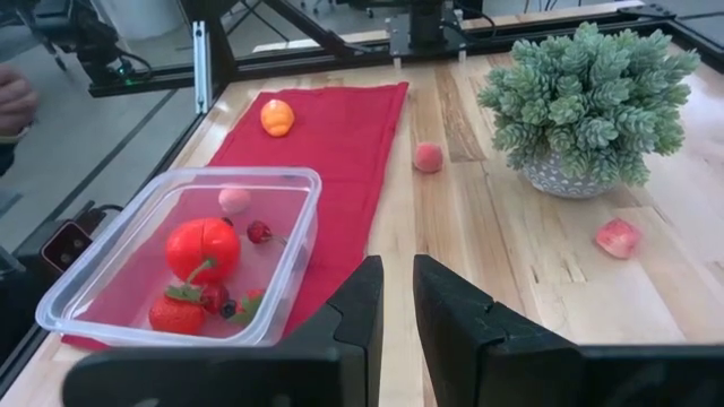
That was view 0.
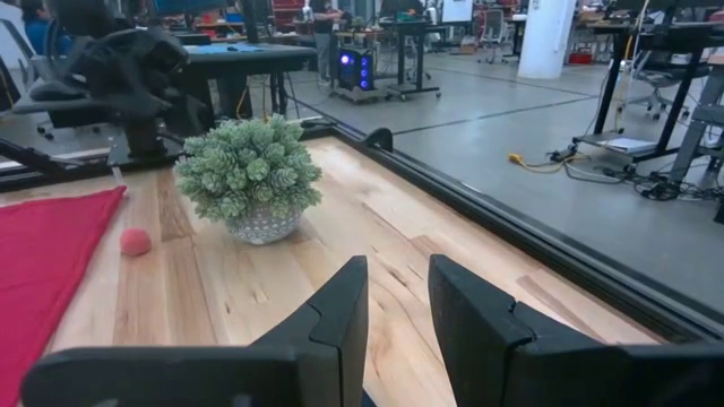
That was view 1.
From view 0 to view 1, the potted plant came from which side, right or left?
right
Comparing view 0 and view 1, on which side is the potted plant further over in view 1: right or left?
left
